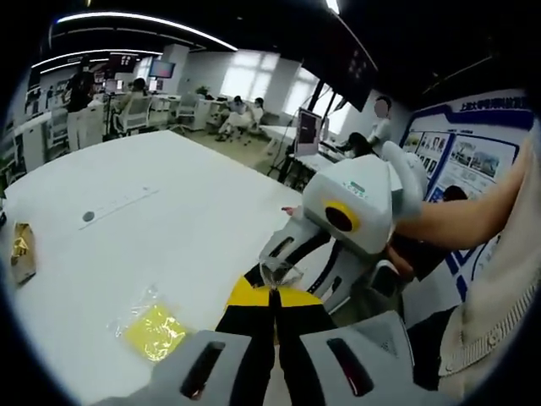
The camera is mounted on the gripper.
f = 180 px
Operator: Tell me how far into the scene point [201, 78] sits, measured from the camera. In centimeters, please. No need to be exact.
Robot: roughly 449 centimeters
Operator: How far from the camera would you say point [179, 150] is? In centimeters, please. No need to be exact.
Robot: roughly 76 centimeters
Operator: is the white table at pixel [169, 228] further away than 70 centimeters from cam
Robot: nope
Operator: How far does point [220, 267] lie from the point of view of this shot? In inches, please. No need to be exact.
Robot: roughly 14 inches
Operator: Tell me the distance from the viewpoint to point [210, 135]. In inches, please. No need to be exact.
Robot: roughly 142 inches
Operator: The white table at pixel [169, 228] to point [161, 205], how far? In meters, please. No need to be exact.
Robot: roughly 0.10 meters
